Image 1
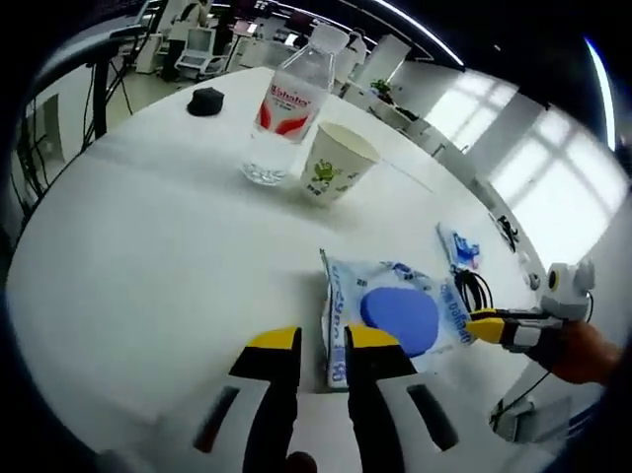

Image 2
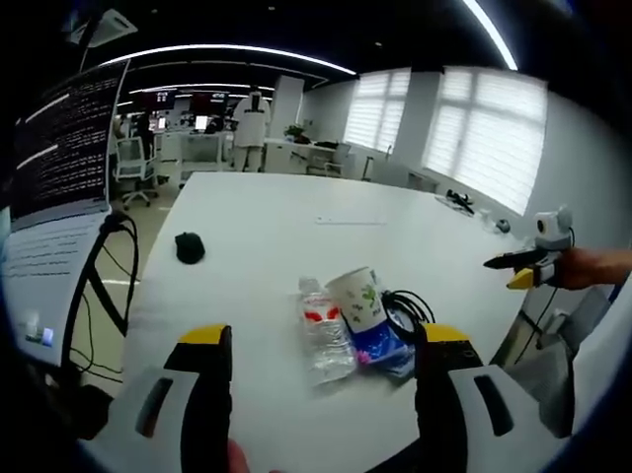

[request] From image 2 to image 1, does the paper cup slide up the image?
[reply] yes
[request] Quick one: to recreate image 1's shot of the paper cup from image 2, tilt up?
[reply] no
